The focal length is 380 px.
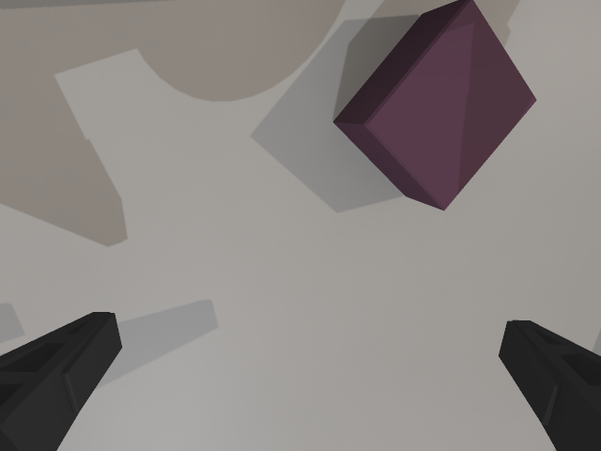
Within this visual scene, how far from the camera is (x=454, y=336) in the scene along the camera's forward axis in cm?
17.9

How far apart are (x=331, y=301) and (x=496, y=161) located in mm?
89

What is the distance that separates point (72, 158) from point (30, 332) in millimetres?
57

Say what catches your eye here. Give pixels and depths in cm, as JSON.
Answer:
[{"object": "block", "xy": [438, 104], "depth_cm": 11.5}]

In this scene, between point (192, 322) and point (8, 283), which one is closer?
point (8, 283)

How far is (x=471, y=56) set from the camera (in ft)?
0.375

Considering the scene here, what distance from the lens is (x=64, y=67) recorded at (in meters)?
0.105

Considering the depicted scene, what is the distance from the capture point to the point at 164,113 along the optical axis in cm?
11.5

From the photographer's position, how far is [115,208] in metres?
0.119

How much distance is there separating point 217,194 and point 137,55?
0.151 ft

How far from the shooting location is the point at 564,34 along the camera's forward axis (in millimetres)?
152

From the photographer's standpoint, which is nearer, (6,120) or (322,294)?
(6,120)

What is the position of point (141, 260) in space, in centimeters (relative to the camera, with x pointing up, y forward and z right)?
(-1.1, 12.5, -5.2)

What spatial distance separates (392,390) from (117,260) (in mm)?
131

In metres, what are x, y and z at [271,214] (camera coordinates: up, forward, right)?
(0.004, 0.135, -0.010)

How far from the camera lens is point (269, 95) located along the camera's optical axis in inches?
4.85

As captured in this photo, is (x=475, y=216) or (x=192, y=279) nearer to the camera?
(x=192, y=279)

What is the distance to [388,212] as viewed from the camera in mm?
149
